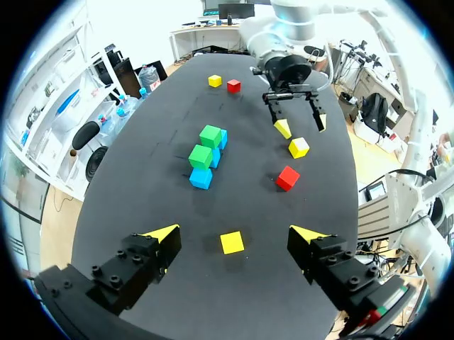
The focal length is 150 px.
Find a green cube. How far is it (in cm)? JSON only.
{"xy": [201, 157], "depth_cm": 23.6}
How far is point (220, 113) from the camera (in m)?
0.37
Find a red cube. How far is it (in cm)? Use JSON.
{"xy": [289, 176], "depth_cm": 25.5}
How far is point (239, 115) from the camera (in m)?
0.36
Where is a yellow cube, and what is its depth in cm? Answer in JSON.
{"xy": [299, 148], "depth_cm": 28.0}
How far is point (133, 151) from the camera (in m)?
0.32
